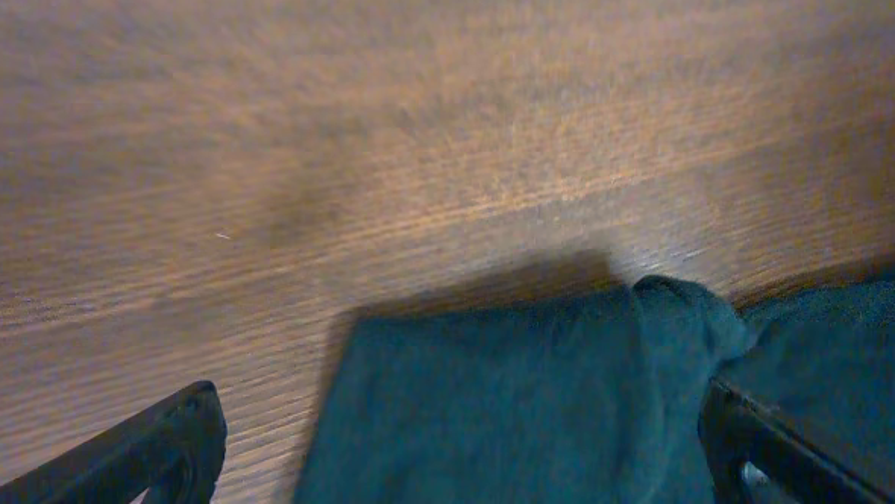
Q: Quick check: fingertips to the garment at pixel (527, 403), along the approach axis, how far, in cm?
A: 4.5 centimeters
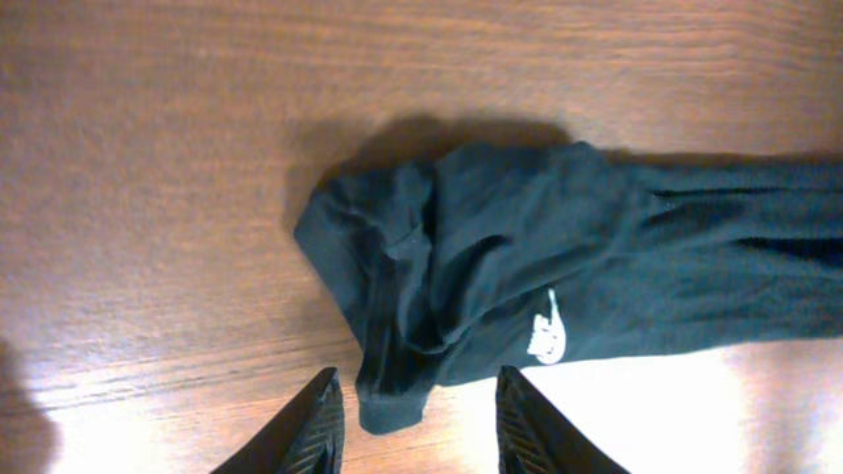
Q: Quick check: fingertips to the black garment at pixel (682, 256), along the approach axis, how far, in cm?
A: 16.4 centimeters
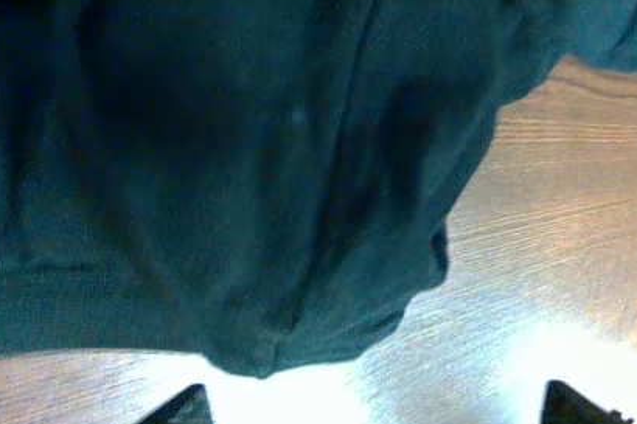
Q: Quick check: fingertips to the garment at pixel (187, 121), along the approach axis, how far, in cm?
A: 2.0 centimeters
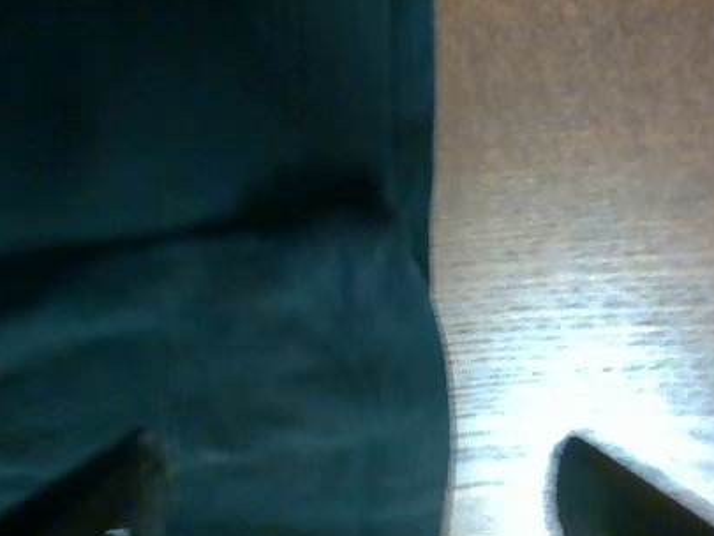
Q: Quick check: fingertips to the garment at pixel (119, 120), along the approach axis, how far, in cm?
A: 6.8 centimeters
